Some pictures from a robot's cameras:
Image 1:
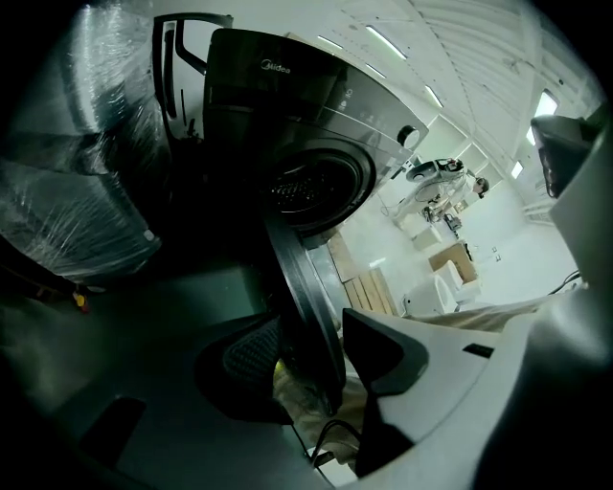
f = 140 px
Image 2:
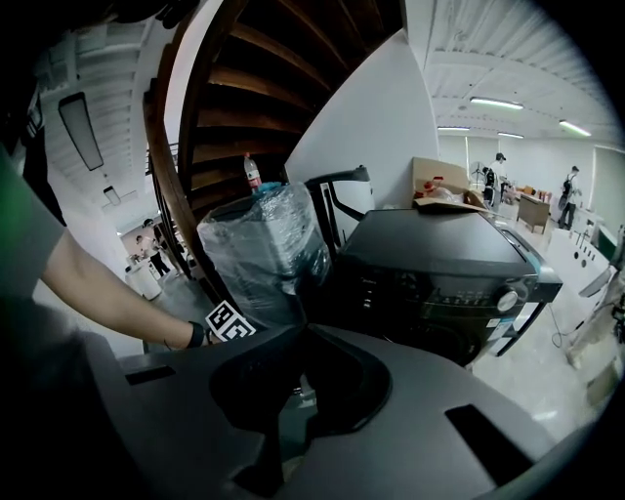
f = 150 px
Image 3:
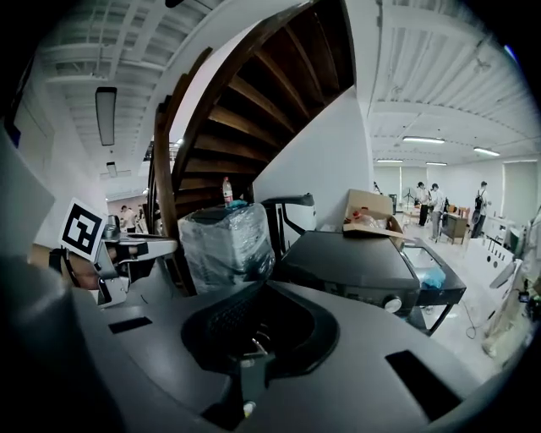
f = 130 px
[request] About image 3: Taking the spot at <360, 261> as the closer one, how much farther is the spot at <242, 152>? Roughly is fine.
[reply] Roughly 0.9 meters farther from the camera.
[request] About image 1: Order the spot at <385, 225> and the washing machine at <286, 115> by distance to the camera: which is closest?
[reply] The washing machine at <286, 115>, by the look of it.
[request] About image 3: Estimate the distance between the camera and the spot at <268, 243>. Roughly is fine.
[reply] The camera is 1.0 meters from the spot at <268, 243>.
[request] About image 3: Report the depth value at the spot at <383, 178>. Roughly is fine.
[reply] 4.4 meters from the camera.
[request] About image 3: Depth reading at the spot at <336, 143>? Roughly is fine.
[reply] Roughly 1.4 meters.
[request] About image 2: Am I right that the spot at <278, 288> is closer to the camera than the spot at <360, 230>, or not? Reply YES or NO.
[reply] NO
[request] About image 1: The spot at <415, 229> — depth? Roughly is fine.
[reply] 2.4 meters or so.
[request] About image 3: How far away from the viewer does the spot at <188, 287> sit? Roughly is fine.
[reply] 1.3 meters or so.
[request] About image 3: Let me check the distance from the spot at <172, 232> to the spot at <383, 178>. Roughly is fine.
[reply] Around 7.1 meters.
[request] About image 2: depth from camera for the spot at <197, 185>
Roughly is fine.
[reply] Roughly 1.0 meters from the viewpoint.
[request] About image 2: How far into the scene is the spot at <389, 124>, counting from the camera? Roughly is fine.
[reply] Estimated at 1.1 meters.
